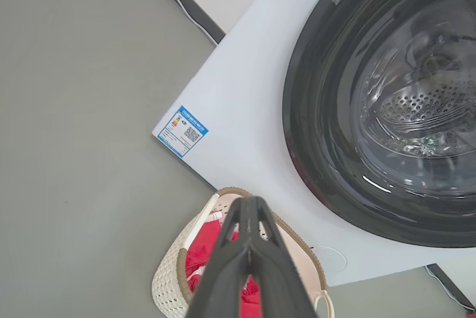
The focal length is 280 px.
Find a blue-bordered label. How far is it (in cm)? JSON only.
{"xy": [184, 131], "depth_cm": 53.1}
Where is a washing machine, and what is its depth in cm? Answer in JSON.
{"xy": [447, 109], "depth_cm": 39.8}
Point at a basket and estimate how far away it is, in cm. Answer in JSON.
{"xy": [172, 294], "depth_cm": 37.9}
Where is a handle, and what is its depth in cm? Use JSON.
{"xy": [322, 295], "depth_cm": 52.7}
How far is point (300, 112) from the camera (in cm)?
41.7
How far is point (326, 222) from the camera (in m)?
0.58
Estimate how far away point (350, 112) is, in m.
0.42
